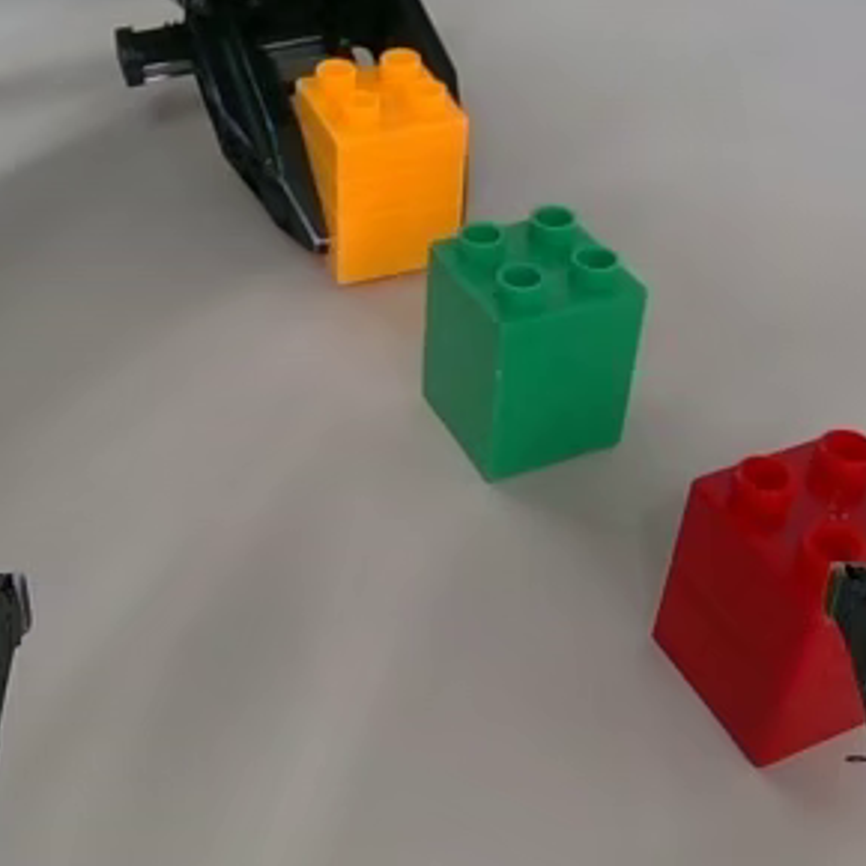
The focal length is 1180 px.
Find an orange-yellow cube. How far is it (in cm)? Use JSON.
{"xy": [386, 132], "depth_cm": 26.4}
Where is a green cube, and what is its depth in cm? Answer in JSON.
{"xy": [533, 326], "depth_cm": 21.4}
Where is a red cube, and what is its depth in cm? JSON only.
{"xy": [771, 521], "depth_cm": 17.5}
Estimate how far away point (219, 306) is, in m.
0.280
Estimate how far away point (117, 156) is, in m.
0.333
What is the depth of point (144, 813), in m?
0.183
